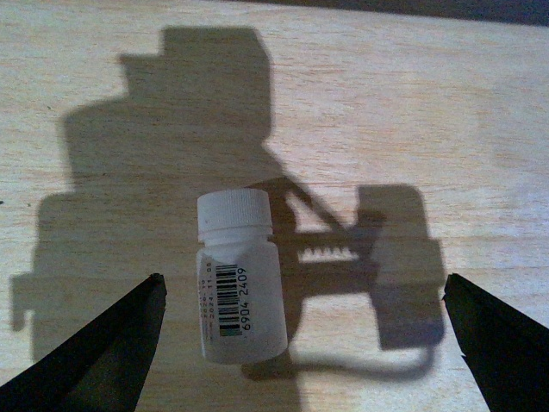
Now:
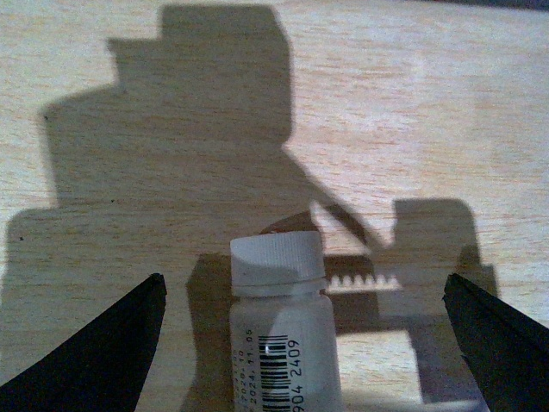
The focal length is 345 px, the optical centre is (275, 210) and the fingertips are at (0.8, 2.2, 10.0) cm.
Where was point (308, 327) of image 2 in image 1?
[254, 260]
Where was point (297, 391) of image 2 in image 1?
[244, 306]
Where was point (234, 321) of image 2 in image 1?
[199, 258]
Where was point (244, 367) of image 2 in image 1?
[205, 292]
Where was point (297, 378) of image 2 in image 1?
[245, 297]
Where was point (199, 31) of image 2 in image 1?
[194, 48]
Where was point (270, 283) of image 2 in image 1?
[225, 227]
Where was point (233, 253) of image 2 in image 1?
[199, 206]
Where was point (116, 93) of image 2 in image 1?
[122, 96]
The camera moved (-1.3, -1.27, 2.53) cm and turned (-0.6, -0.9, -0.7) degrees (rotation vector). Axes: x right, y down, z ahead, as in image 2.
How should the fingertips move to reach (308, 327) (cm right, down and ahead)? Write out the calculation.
Match in image 1: (254, 260)
Lens distortion: small
Corrected for the turn = (254, 260) rotated by (0.6, 0.9, 0.7) degrees = (259, 256)
Shift in y = 256 - 327 = -71 px
Pixels from centre = 256 - 210 = 46 px
Depth = (focal length * move down - pixels from centre * move ahead) / shift = (345 * (-1.27) - 46 * 2.53) / (-71) = (-438.15 - 116.38) / (-71) = -554.53 / (-71) = 7.8 cm
Right of the camera = (x - centre x) * depth / focal length = (308 - 275) * 7.8 / 345 = 0.7 cm
Down from the camera = (y - centre y) * depth / focal length = (327 - 210) * 7.8 / 345 = 2.6 cm
From the fingertips = (right, down, depth) - fingertips = (0.7, 2.6, 7.8) - (0.8, 2.2, 10.0) = (-0.1, 0.4, -2.2) cm
Between the fingers? yes
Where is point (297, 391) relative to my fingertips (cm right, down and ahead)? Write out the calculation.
Match in image 1: (244, 306)
Lens distortion: small
Corrected for the turn = (244, 306) rotated by (0.6, 0.9, 0.7) degrees = (248, 302)
Shift in y = 302 - 391 = -89 px
Pixels from centre = 302 - 210 = 92 px
Depth = (focal length * move down - pixels from centre * move ahead) / shift = (345 * (-1.27) - 92 * 2.53) / (-89) = (-438.15 - 232.76) / (-89) = -670.91 / (-89) = 7.5 cm
Right of the camera = (x - centre x) * depth / focal length = (297 - 275) * 7.5 / 345 = 0.5 cm
Down from the camera = (y - centre y) * depth / focal length = (391 - 210) * 7.5 / 345 = 3.9 cm
From the fingertips = (right, down, depth) - fingertips = (0.5, 3.9, 7.5) - (0.8, 2.2, 10.0) = (-0.3, 1.7, -2.5) cm
Between the fingers? maybe
